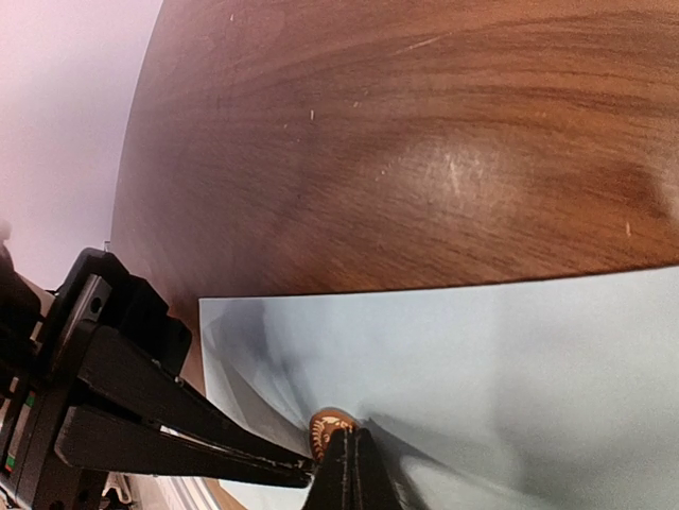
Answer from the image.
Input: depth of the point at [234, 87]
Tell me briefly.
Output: The depth is 16.6 centimetres.
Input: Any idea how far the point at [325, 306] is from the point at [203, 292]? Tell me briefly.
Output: Best guess: 10.0 centimetres.
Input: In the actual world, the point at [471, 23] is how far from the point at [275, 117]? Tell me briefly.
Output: Around 8.6 centimetres.
